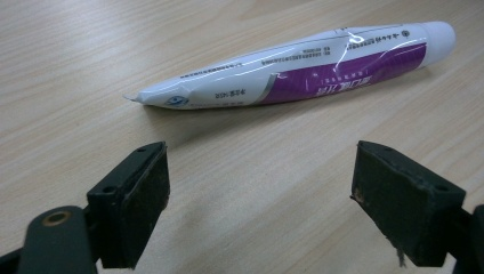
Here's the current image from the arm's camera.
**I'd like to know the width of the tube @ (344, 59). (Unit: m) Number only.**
0.032

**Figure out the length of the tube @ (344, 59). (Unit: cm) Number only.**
18.5

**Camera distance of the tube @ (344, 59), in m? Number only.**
0.147

